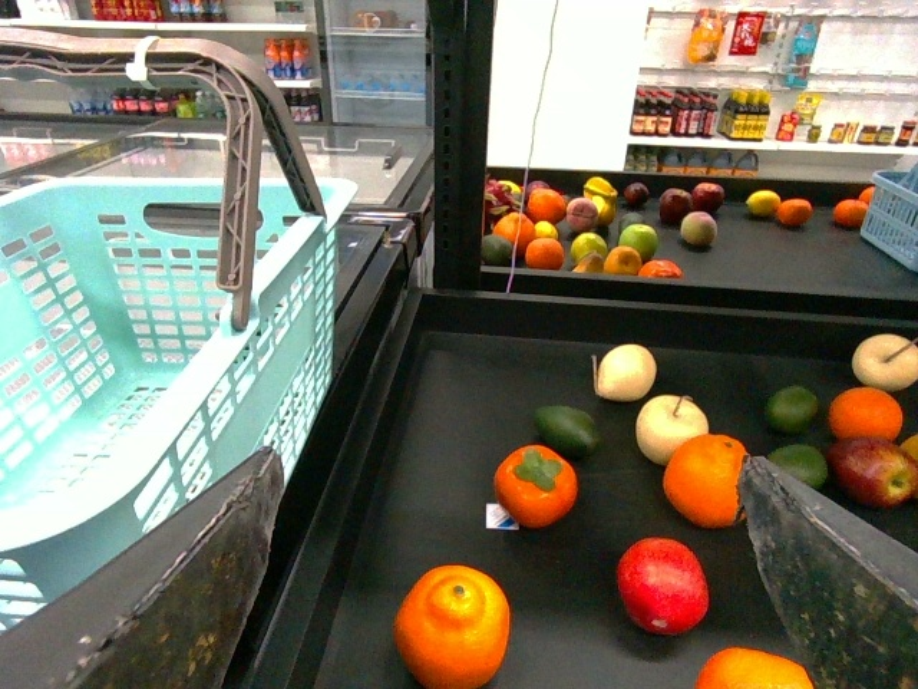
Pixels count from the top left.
how wide the persimmon at (534, 484) is?

83 millimetres.

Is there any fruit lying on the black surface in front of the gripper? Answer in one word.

Yes

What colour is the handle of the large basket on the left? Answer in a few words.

Greyish brown

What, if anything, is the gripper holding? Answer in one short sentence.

The gripper is not holding anything.

